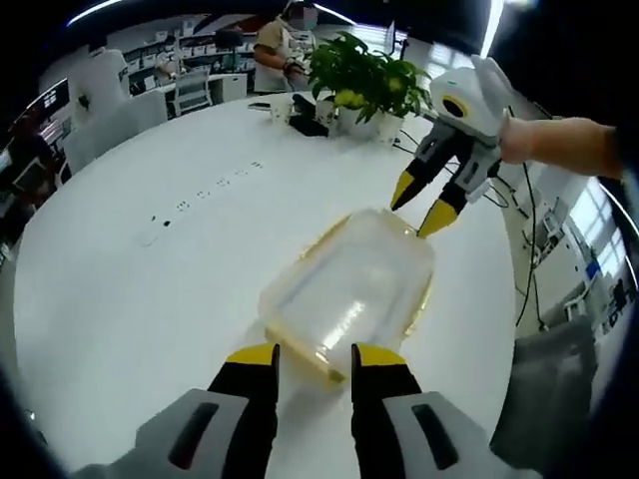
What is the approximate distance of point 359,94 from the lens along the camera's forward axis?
416 mm

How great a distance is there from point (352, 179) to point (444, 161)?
0.724ft

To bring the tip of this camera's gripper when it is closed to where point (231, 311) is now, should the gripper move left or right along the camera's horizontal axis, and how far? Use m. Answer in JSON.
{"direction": "left", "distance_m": 0.085}

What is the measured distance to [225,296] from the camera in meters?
0.209

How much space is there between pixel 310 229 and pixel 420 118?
5.150 feet

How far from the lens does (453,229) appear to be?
0.365 meters

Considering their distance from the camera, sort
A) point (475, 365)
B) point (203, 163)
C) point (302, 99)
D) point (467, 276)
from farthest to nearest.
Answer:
1. point (302, 99)
2. point (203, 163)
3. point (467, 276)
4. point (475, 365)

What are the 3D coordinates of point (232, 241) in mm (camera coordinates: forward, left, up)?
(257, 107, 7)

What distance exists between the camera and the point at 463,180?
0.522 feet

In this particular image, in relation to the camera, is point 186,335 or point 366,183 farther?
point 366,183

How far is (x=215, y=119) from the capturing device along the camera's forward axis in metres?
0.560

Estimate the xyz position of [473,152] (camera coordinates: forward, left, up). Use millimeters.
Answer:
(150, -157, 95)

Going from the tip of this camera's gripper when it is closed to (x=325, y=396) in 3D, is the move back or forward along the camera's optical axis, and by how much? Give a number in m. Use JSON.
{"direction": "forward", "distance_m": 0.038}

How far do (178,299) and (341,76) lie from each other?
588mm

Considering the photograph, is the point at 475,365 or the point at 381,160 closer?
the point at 475,365

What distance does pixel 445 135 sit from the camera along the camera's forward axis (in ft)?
0.575

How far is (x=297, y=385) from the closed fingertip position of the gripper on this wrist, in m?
0.089

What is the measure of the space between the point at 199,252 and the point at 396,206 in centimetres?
24.7

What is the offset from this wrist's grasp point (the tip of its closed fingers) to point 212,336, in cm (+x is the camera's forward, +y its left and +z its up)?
(5.5, 10.1, -3.9)

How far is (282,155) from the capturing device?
422 mm

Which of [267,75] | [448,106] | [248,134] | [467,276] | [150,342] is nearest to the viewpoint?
[448,106]

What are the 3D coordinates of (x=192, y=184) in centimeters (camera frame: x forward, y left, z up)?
(32.0, 22.1, 11.3)

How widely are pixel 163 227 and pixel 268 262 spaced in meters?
0.174

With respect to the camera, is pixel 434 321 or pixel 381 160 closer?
pixel 434 321

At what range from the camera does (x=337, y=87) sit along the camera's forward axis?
43.0 centimetres

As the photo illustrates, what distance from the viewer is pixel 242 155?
403 millimetres

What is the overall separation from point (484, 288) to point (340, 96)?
515 mm
